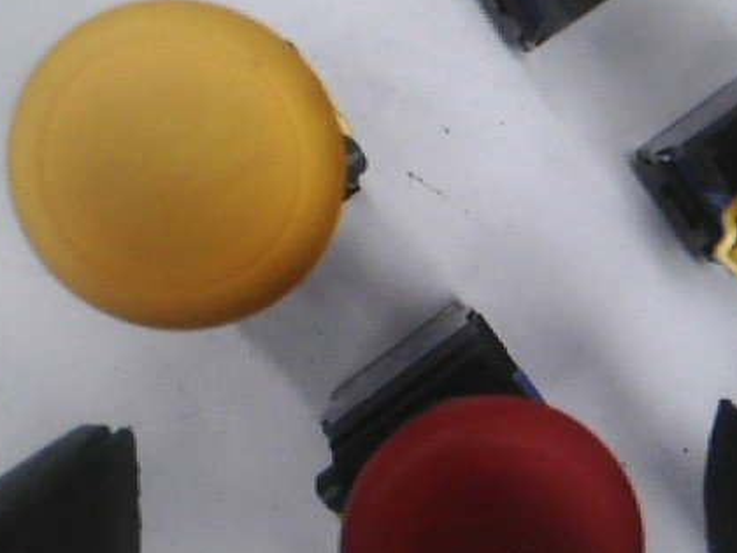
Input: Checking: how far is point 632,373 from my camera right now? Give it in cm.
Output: ~18.3 centimeters
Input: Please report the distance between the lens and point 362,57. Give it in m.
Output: ~0.176 meters
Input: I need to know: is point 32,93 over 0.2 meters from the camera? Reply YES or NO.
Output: NO
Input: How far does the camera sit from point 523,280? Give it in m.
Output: ~0.180 meters
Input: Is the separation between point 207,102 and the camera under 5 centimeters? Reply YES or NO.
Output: NO
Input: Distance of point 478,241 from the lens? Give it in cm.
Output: ~17.9 centimeters
